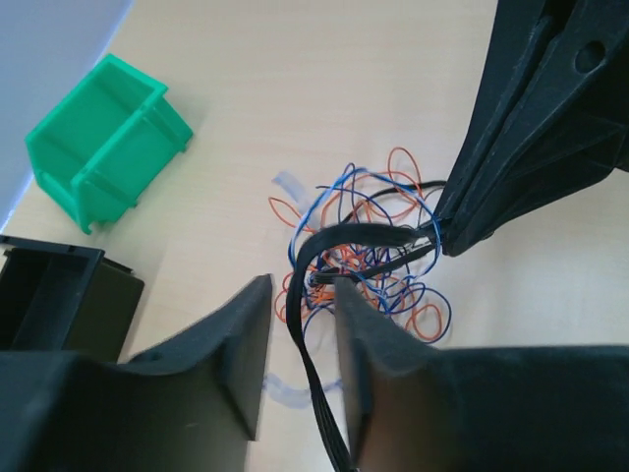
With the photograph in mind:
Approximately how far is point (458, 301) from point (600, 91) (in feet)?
0.699

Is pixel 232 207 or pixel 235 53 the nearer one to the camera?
pixel 232 207

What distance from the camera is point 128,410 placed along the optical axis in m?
0.043

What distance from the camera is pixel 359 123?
418 mm

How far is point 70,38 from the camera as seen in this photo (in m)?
0.554

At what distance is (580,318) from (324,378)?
207mm

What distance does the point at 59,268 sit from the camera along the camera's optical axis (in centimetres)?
44.0

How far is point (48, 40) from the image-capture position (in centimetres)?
52.7

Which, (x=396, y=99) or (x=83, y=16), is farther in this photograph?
(x=83, y=16)

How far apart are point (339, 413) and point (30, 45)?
0.600 metres

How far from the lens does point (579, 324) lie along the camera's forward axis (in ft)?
0.960

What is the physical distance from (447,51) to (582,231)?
0.794ft

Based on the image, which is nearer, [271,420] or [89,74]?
[271,420]

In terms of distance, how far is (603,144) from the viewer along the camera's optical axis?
15.2 centimetres

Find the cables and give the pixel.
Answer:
(369, 231)

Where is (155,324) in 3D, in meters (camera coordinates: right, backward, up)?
(-0.163, -0.387, -0.084)

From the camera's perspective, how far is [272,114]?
455 millimetres

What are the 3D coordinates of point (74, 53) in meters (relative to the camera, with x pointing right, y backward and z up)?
(-0.361, -0.564, 0.278)
